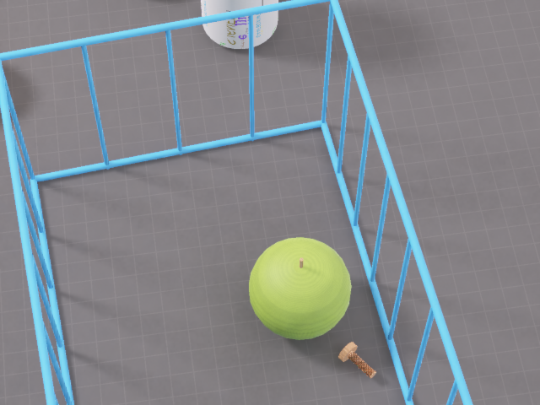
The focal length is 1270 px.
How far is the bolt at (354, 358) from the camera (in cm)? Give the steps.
True size: about 2.7 cm
Edge pixels: (344, 348), (372, 376)
Size in pixels = sqrt((372 - 344)^2 + (376 - 348)^2) = 40 px
Depth = focal length * true size / size in pixels = 1270 * 2.7 / 40 = 85.7 cm
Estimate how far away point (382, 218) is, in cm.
82.2
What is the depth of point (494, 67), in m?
1.002
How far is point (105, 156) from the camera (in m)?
0.937
